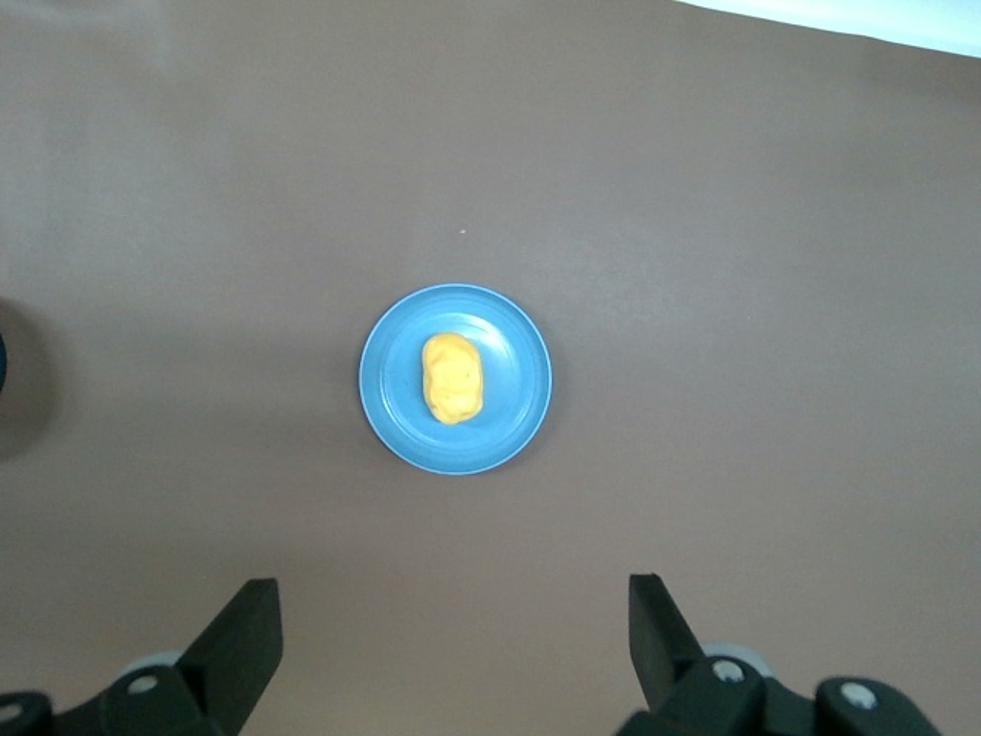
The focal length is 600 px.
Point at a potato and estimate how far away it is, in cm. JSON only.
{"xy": [452, 379], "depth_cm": 58.3}
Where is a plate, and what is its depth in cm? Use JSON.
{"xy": [509, 419], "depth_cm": 62.7}
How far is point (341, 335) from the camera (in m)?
0.63
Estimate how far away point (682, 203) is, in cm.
61.3
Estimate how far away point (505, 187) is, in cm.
61.4
